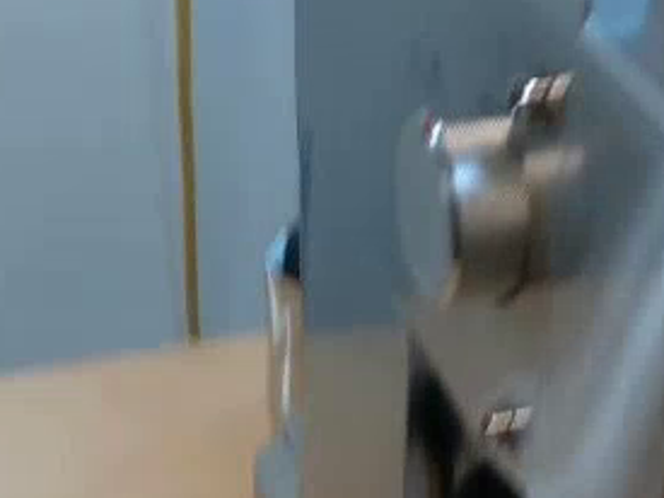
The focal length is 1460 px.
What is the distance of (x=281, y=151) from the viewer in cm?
117.8

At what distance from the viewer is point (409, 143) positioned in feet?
0.957

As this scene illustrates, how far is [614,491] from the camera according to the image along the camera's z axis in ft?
0.825

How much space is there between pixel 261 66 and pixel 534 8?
2.926 feet

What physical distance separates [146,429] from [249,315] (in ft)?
1.955

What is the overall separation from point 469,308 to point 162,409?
372mm

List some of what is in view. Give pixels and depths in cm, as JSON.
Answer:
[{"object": "round metal knob", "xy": [491, 204], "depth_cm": 27.1}, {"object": "espresso machine", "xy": [551, 325], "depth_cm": 26.9}]

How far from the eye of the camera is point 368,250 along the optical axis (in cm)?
37.7

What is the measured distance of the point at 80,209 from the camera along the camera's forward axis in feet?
3.753

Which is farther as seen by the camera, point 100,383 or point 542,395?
point 100,383

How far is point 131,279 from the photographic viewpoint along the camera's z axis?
1.186 metres

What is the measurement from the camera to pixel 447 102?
306 millimetres

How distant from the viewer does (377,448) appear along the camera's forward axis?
39.2 centimetres

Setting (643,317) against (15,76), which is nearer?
(643,317)

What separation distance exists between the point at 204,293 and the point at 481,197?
3.142 ft

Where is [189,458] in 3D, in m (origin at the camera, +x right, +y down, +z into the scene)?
(-0.062, 0.091, 0.634)

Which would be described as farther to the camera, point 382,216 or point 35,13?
point 35,13

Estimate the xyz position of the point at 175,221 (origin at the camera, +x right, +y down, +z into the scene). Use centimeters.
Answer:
(-12.6, -2.3, 117.7)
